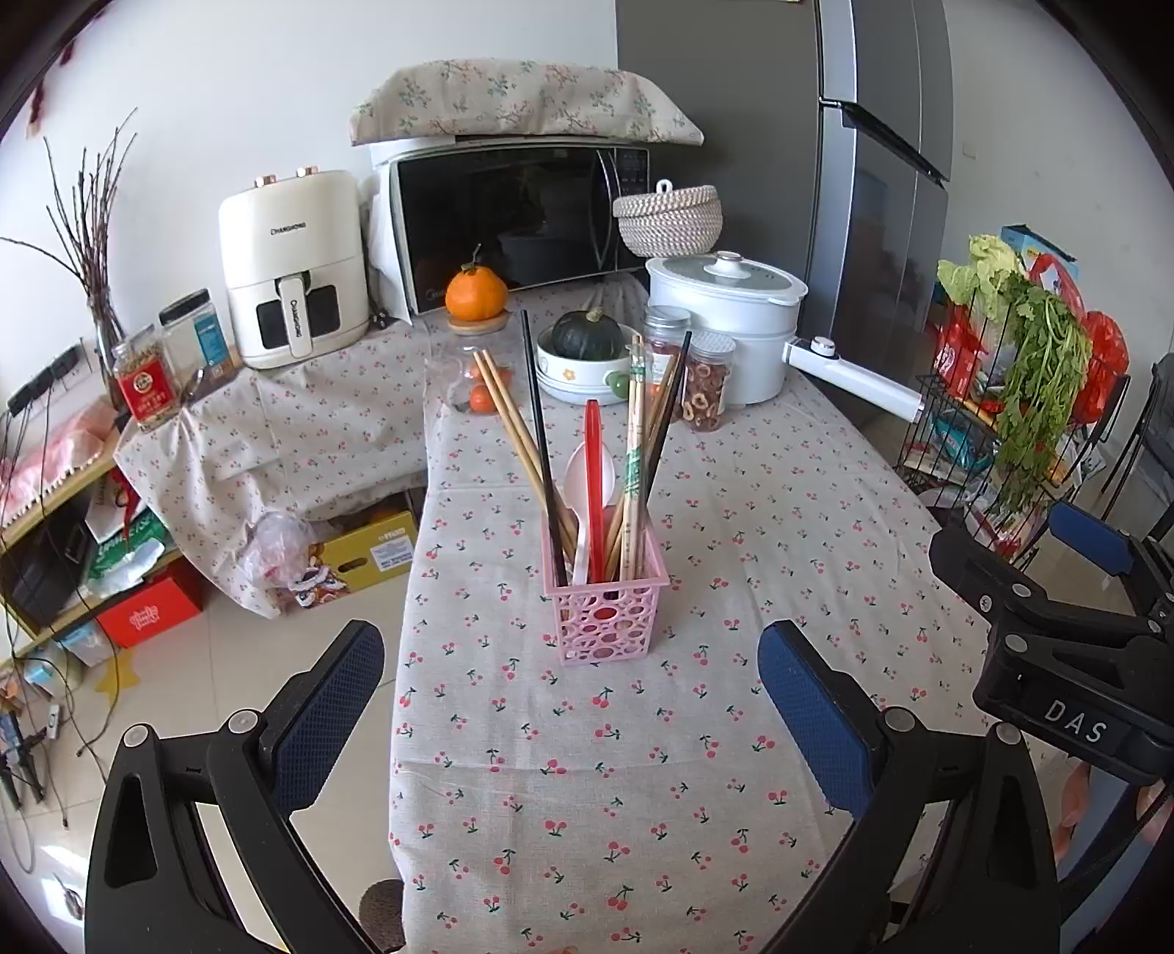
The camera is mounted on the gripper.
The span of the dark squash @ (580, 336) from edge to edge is 10.1 cm.
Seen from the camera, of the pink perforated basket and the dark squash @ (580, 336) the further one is the dark squash.
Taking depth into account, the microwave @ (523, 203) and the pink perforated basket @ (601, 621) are 62.4 cm apart.
